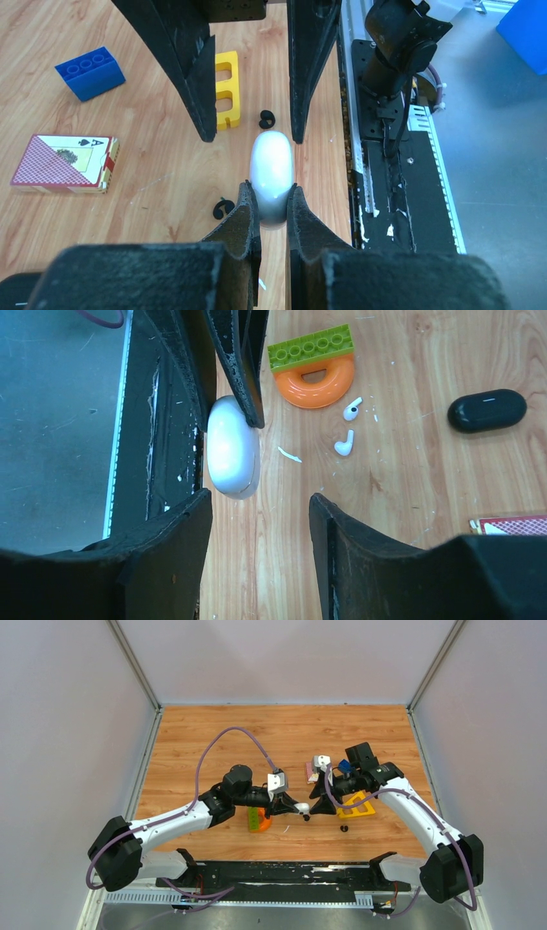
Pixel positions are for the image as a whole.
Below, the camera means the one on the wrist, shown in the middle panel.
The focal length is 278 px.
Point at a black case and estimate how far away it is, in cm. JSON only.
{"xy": [487, 410], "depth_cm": 26.7}
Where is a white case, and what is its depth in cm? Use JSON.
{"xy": [232, 448], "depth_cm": 12.9}
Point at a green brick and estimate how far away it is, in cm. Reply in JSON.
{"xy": [311, 348], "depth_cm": 32.2}
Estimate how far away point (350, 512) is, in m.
0.299
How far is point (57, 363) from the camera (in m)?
0.447
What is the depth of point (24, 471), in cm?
41.7
